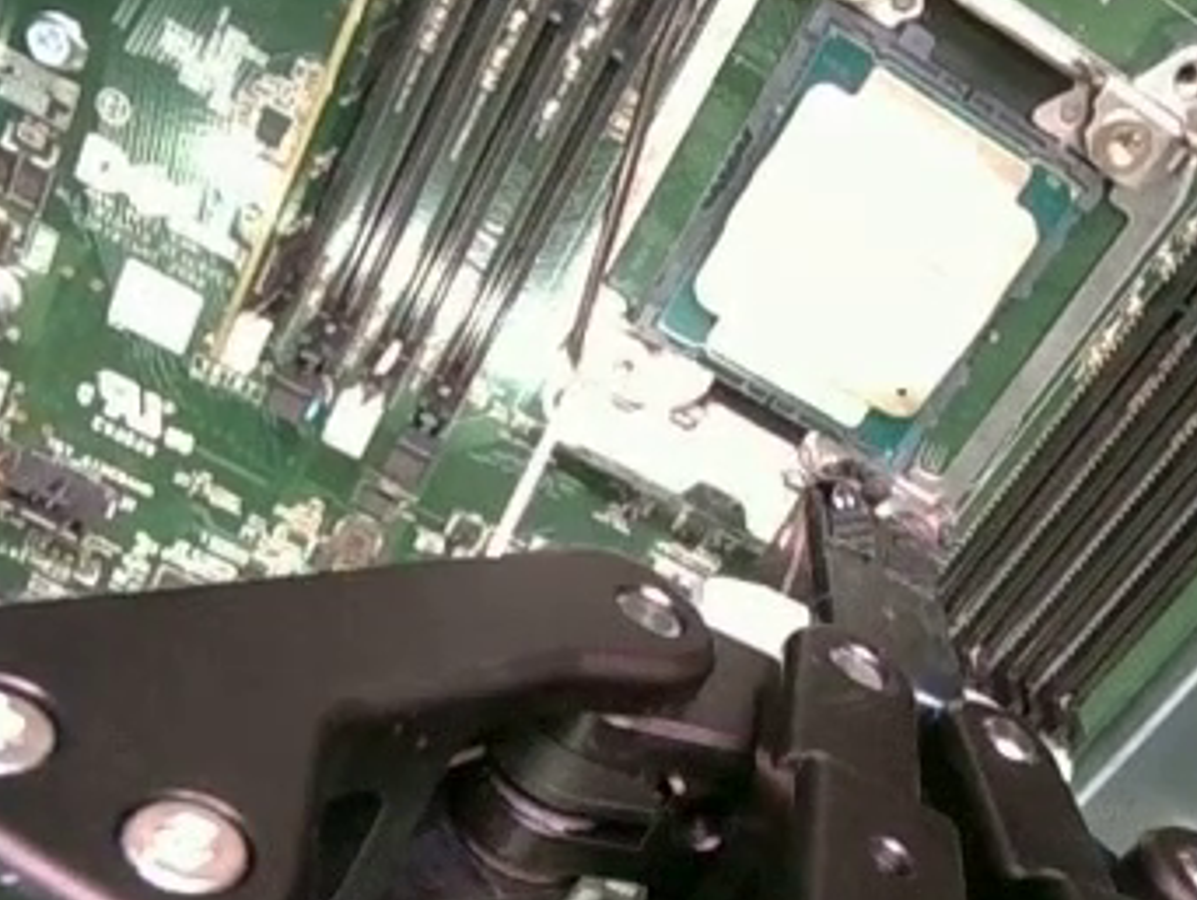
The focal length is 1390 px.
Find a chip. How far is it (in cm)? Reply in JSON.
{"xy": [873, 239], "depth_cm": 21.0}
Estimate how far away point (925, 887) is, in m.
0.096
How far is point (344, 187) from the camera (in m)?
0.212
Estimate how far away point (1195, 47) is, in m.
0.200
